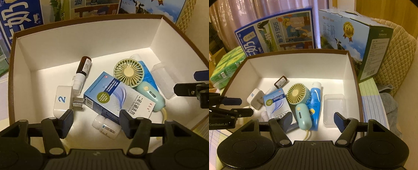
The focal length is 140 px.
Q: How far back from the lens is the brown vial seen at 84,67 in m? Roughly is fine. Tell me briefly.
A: Approximately 0.28 metres.
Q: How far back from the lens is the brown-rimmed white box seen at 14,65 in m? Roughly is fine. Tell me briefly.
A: Approximately 0.17 metres.
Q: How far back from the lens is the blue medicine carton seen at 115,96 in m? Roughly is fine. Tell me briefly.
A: Approximately 0.24 metres.
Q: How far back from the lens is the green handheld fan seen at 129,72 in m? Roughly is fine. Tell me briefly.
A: Approximately 0.27 metres.
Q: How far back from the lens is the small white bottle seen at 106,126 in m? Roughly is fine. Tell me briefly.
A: Approximately 0.22 metres.
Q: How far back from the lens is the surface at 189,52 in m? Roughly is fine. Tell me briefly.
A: Approximately 0.26 metres.
